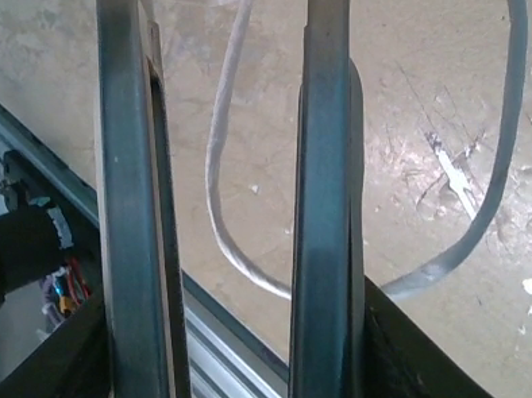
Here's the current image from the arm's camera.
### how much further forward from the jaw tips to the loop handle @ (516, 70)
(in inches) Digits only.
4.0

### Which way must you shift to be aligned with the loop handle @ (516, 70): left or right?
right

